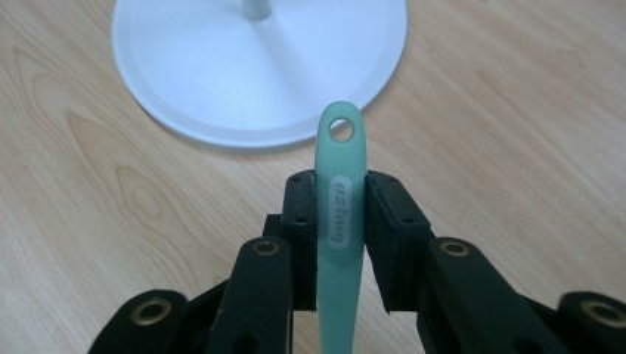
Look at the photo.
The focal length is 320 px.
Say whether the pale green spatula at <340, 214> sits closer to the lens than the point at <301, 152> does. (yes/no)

yes

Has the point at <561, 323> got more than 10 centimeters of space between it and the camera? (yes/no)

no

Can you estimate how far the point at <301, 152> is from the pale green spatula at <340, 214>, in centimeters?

Straight line: 11 centimeters.

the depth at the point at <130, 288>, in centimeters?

Its depth is about 19 centimeters.

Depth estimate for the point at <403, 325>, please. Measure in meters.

About 0.18 meters from the camera.

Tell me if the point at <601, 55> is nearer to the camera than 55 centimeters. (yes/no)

yes

